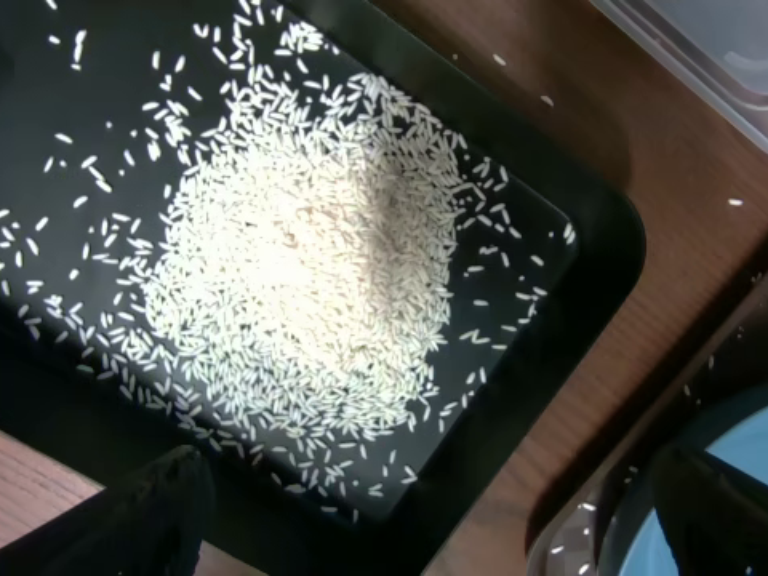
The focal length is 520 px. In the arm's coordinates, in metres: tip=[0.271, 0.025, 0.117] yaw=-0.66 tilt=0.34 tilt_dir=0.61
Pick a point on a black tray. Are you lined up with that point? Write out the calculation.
Black tray: pixel (5, 376)
Going straight down, the gripper lands at: (395, 331)
Error right in the picture ≈ -0.147 m
Error up in the picture ≈ -0.014 m
Picture right, in the arm's axes = (cos(yaw), sin(yaw)) = (cos(-0.66), sin(-0.66)) = (0.790, -0.613)
Picture up, in the arm's axes = (-sin(yaw), cos(yaw)) = (0.613, 0.790)
Move = error right * picture right + error up * picture up = -0.147 * (0.790, -0.613) + (-0.014) * (0.613, 0.790) = (-0.125, 0.079) m
Target = tip + move = (0.271, 0.025) + (-0.125, 0.079) = (0.146, 0.104) m
Distance to move = sqrt((-0.125)^2 + 0.079^2) = 0.148 m
Lined up (within 0.02 m)? 0.148 >= 0.02, so no
